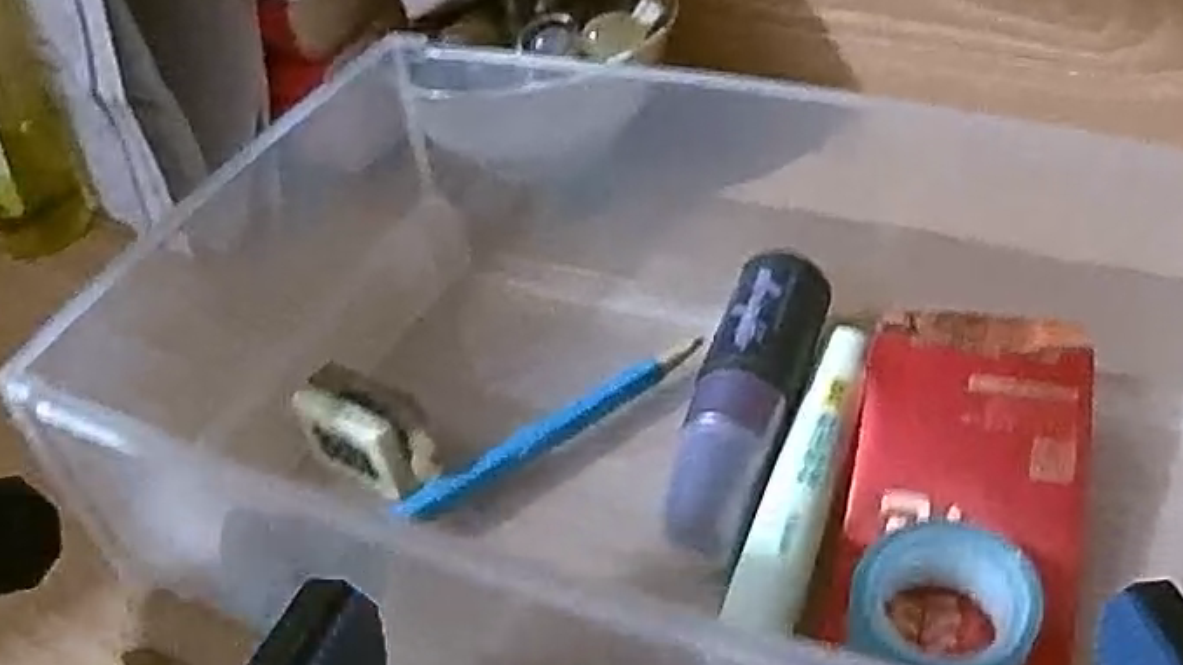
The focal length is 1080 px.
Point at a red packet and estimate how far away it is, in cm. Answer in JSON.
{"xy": [971, 402], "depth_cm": 24.8}
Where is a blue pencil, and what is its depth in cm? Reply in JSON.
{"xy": [641, 379], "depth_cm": 28.8}
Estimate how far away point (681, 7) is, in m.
0.402
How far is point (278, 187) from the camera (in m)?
0.270
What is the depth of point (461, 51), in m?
0.302
